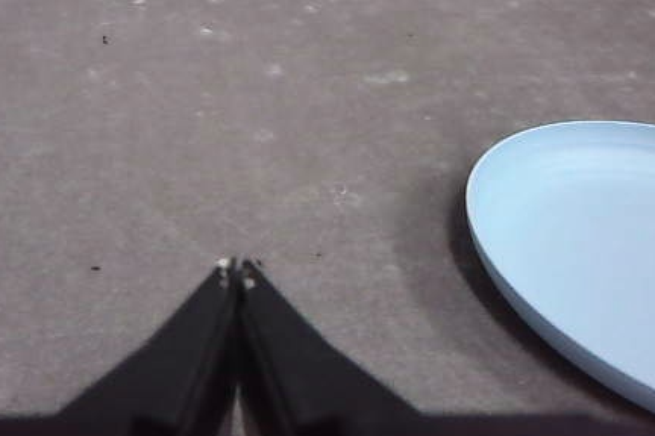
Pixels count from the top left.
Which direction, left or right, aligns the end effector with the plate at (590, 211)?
right
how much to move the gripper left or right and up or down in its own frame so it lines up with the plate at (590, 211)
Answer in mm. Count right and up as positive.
[174, -78]
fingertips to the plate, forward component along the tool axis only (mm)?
192
